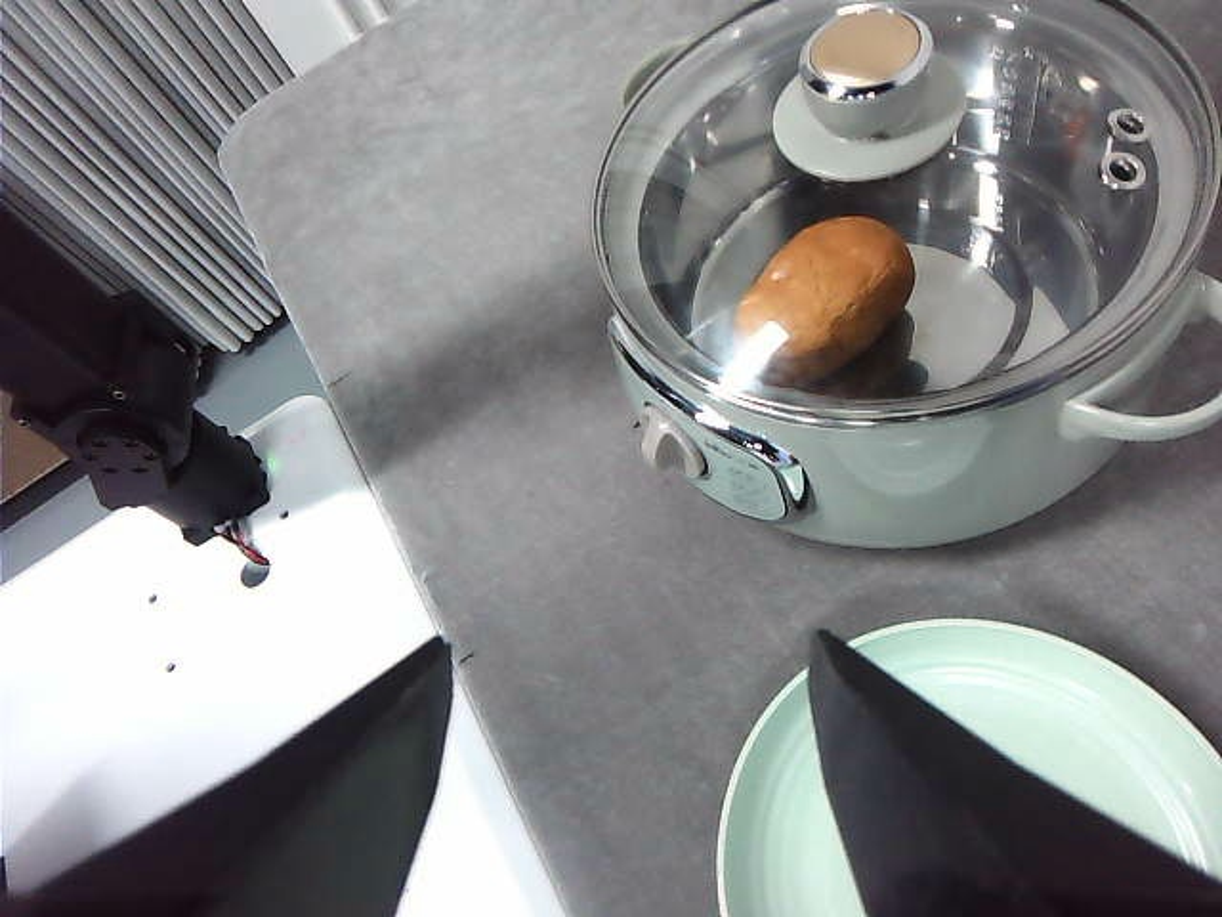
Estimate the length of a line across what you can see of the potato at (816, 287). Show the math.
Real size ~ 5.9 cm
Edge pixels: (784, 247), (865, 348)
Apparent size = sqrt((865 - 784)**2 + (348 - 247)**2) = 129 px
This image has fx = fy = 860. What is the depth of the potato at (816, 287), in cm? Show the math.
Distance = focal length * real size / apparent size = 860 * 5.9 / 129 = 39.3 cm
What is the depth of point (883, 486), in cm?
34.1
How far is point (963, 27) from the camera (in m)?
0.383
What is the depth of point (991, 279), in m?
0.434
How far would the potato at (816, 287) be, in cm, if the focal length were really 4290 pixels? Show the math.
Distance = focal length * real size / apparent size = 4290 * 5.9 / 129 = 196.2 cm
